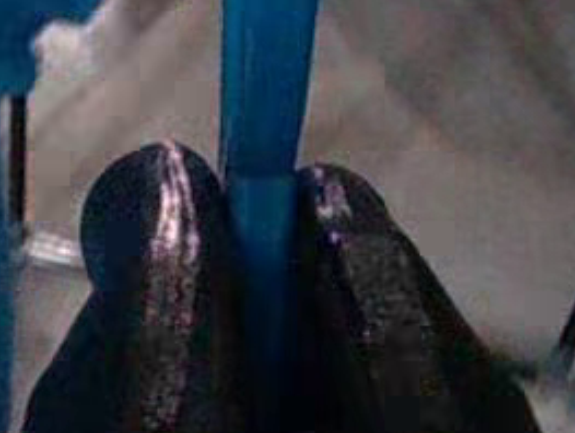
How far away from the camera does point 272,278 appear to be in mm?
81

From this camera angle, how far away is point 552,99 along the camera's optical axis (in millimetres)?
1060

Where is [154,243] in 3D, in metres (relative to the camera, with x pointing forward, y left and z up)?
(0.076, 0.012, -0.002)

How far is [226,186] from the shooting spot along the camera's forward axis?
0.084 meters

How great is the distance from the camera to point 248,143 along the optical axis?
0.079 m

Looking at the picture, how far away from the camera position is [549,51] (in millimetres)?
1098

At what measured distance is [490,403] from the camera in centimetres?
6.6

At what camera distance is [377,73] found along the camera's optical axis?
1.061 meters

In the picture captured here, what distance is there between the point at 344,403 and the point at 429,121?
98.0cm

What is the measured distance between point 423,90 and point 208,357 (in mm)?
1009

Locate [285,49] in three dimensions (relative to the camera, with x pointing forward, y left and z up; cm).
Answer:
(7.7, 0.0, 1.4)

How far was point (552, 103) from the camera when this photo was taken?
1056 mm

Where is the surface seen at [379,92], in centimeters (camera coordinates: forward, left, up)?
(104.5, -10.3, 14.3)

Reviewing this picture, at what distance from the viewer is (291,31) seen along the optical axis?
7.7 centimetres
